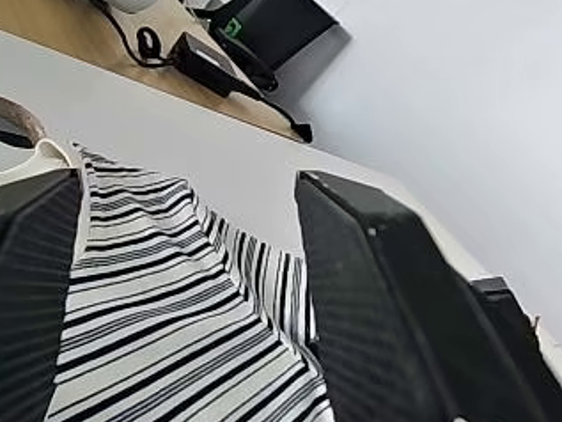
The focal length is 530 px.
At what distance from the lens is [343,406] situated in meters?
0.082

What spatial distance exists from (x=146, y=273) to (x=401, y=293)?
238 millimetres

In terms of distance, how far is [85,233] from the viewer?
275 mm

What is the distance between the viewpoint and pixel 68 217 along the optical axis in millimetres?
93

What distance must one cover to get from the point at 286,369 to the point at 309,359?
24mm

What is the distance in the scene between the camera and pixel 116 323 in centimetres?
24.4

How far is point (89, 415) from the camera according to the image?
0.203 meters

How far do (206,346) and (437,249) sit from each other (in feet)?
0.724

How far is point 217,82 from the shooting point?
0.677 metres

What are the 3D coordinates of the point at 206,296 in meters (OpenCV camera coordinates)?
(-0.043, 0.048, 0.307)

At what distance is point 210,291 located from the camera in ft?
1.029

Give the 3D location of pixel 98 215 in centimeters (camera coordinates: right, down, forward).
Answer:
(-10.4, 0.3, 29.6)

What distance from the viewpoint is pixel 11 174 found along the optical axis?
0.867 feet

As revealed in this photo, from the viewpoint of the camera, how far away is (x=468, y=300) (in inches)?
2.65

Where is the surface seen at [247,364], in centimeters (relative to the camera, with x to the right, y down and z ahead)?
(-1.9, 8.0, 29.0)
